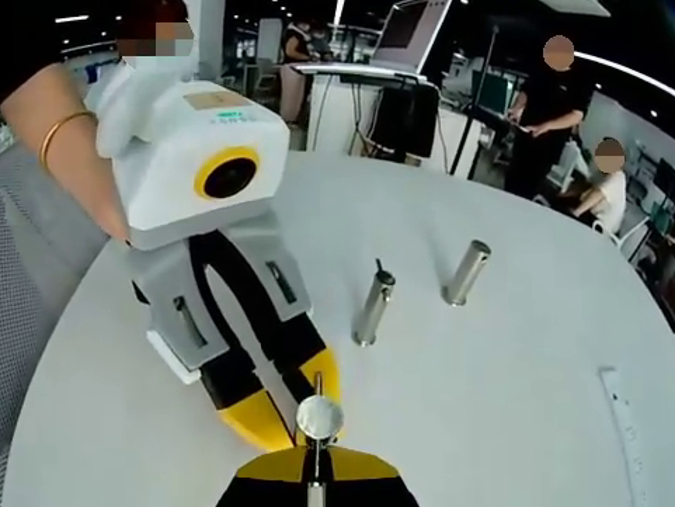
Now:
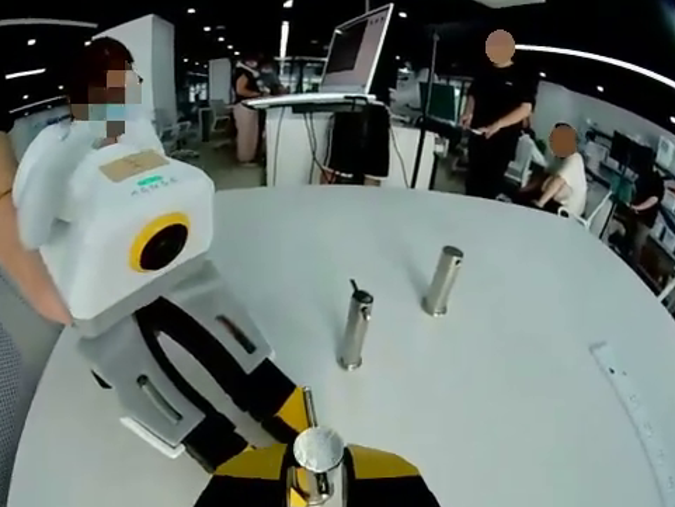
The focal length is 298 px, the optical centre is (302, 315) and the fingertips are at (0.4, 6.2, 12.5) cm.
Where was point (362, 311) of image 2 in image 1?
[383, 291]
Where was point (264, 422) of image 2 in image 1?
[285, 375]
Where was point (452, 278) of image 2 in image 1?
[475, 273]
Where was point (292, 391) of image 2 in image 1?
[320, 350]
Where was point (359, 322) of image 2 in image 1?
[379, 301]
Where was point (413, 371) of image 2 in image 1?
[424, 358]
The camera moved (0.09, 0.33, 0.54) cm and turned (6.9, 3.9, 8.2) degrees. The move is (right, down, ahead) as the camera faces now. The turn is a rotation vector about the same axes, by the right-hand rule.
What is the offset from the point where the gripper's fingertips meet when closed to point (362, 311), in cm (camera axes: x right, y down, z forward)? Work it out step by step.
In image 1: (383, 291)
Lens distortion: small
Without the rotation = (383, 291) rotated by (-6.9, -3.9, -8.2) degrees = (360, 317)
Disparity in y = 317 − 311 = 6 px, too small to triangulate
Depth ≈ 17.3 cm
Right of the camera = (x − centre x) × depth / focal length = (362 − 302) × 17.3 / 298 = 3.5 cm
Down from the camera = (y − centre y) × depth / focal length = (311 − 315) × 17.3 / 298 = -0.2 cm
From the fingertips = (right, down, depth) − fingertips = (3.5, -0.2, 17.3) − (0.4, 6.2, 12.5) = (3.1, -6.4, 4.8) cm
Between the fingers? no
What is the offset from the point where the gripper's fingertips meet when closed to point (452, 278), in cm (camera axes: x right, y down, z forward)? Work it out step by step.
In image 1: (475, 273)
Lens distortion: too large to triangulate
Depth ≈ 23.2 cm
Right of the camera ≈ 12.9 cm
Down from the camera ≈ -3.2 cm
From the fingertips = (right, down, depth) − fingertips = (12.9, -3.2, 23.2) − (0.4, 6.2, 12.5) = (12.5, -9.4, 10.7) cm
Between the fingers? no
